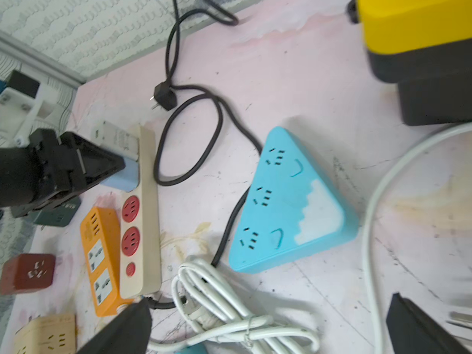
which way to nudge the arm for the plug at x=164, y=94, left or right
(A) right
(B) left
B
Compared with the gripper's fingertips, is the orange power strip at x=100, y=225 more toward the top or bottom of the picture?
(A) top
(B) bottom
A
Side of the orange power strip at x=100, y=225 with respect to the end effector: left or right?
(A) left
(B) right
A
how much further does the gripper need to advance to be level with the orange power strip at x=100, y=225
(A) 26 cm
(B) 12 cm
A
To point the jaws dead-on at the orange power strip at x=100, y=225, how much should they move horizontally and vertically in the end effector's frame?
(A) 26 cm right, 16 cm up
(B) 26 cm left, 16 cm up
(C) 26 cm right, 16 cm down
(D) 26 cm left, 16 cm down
D
